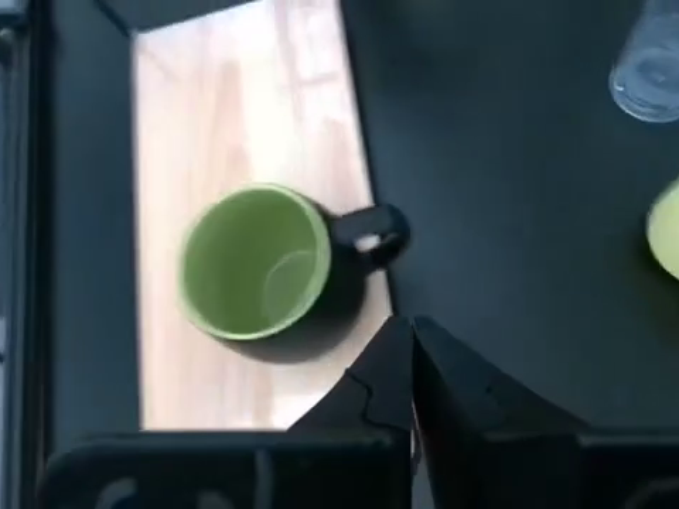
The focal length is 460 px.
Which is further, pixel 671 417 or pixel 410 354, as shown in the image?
pixel 671 417

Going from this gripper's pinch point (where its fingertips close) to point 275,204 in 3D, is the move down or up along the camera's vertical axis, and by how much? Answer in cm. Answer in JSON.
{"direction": "up", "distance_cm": 4.9}

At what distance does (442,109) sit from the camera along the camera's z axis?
409 mm

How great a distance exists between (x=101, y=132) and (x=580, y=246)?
0.478 meters

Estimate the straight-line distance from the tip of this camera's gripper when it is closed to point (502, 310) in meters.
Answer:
0.269

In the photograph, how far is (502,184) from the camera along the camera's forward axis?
1.241ft

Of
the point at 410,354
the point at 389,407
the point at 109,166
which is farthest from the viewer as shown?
the point at 109,166

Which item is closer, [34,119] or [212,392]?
[212,392]

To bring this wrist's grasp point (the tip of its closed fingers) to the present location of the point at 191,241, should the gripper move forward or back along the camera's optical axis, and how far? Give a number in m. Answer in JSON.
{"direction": "forward", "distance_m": 0.148}

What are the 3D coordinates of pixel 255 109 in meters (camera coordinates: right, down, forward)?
(-0.073, -0.126, 0.405)

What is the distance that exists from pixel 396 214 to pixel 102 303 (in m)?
0.320

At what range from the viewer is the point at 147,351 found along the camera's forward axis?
0.366 metres

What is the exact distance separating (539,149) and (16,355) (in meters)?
0.499

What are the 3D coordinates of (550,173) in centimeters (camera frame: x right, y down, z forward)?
(17.6, -6.8, 37.1)

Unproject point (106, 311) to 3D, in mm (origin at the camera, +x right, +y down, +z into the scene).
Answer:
(-215, 53, 436)

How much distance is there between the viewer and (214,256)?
0.875ft

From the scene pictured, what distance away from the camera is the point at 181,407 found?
349 millimetres

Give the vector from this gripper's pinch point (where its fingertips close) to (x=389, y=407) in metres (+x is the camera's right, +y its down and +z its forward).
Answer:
(-0.010, 0.001, -0.045)

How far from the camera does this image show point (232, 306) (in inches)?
10.54

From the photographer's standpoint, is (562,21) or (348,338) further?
(562,21)

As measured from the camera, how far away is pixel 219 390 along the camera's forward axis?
34.6 cm

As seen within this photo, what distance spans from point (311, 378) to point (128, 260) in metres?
0.228

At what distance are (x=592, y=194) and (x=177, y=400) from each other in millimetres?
364

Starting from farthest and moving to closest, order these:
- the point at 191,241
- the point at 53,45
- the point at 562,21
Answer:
the point at 53,45
the point at 562,21
the point at 191,241

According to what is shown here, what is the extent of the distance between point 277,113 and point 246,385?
0.739 ft

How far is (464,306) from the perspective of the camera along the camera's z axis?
1.182ft

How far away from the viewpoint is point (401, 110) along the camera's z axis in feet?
1.374
